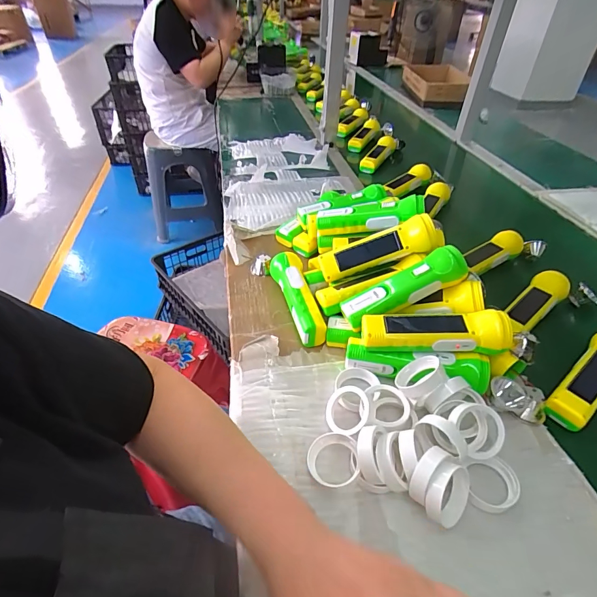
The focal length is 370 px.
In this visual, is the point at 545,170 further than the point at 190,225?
No

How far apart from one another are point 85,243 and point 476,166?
159.5 cm

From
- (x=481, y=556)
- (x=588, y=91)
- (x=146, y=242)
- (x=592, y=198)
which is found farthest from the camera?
(x=588, y=91)

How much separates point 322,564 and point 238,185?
28.54 inches

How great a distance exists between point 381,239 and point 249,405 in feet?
0.892

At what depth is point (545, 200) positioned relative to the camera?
74.0 centimetres

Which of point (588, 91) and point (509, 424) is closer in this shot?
point (509, 424)

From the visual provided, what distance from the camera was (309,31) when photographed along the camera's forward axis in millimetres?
1356

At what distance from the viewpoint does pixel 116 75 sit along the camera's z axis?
1244 millimetres

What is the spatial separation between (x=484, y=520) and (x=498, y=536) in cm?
1.5

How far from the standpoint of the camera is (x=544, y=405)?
1.358 ft

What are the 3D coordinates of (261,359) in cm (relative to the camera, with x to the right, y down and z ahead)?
(-4.7, 7.8, 47.8)

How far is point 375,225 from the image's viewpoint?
535 millimetres

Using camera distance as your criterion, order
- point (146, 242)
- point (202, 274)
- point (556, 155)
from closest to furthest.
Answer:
point (556, 155), point (202, 274), point (146, 242)

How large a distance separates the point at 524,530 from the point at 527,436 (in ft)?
0.321

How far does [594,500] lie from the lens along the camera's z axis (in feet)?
1.137

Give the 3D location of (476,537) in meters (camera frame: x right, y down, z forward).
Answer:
(0.158, 0.212, 0.332)

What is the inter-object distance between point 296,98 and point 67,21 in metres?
1.425

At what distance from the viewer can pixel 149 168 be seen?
4.820 feet

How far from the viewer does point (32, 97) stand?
203.0 cm

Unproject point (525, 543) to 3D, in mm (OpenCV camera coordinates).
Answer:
(198, 213, 326)

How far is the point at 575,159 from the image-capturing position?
0.861 m

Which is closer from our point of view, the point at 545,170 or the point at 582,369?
the point at 582,369
